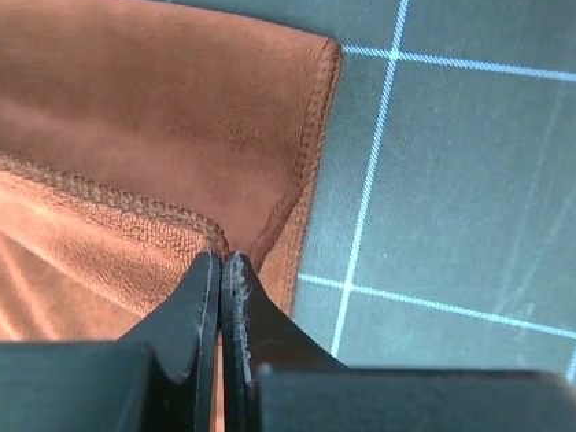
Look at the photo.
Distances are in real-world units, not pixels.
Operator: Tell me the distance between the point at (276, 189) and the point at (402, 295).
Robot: Around 78 mm
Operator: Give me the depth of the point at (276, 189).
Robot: Around 243 mm
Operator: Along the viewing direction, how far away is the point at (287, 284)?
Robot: Around 266 mm
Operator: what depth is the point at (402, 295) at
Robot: Around 260 mm
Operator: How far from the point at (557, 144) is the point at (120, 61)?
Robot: Around 194 mm
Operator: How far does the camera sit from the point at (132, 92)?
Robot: Around 243 mm
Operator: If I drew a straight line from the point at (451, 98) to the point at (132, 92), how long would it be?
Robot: Around 142 mm
